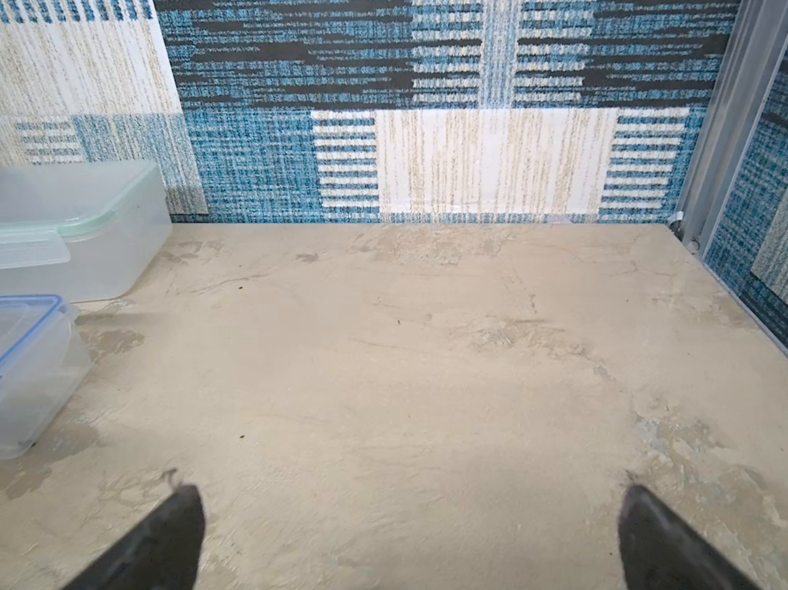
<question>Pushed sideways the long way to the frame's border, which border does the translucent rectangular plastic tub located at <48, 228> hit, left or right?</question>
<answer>Right.</answer>
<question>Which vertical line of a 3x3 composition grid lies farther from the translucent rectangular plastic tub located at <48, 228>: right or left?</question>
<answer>Right.</answer>
